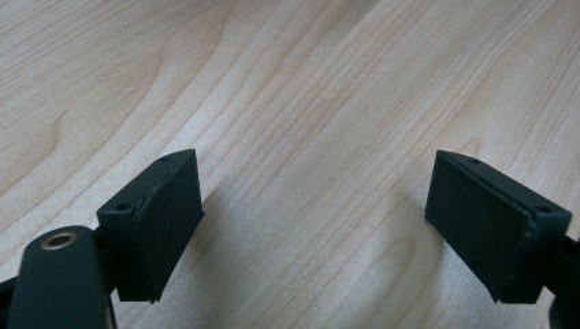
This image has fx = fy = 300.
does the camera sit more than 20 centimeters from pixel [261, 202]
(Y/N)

N

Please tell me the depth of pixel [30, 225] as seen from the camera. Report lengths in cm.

Looks like 10.1 centimeters.

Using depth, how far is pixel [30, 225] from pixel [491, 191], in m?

Best guess: 0.140 meters.

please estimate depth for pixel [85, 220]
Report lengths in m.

It's about 0.102 meters away.

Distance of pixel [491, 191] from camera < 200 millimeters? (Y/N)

Y

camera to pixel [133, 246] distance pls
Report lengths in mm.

About 62 millimeters.

